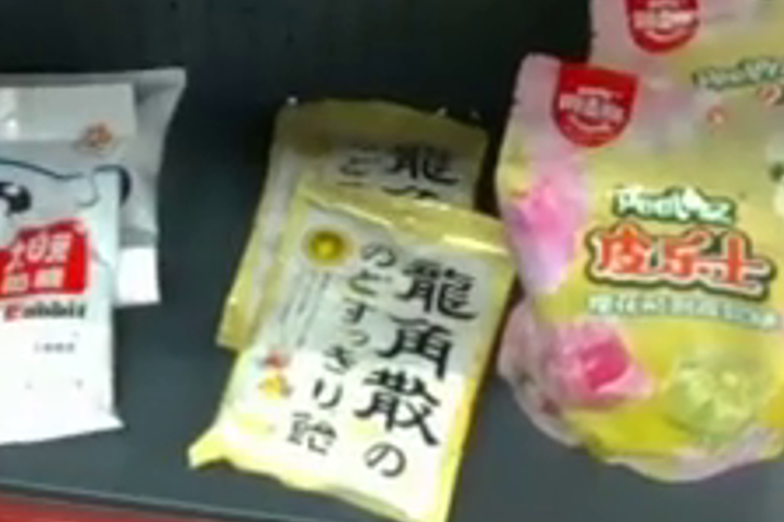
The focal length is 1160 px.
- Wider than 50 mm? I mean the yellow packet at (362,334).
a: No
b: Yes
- b
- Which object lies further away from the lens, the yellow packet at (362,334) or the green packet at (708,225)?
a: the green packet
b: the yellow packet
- b
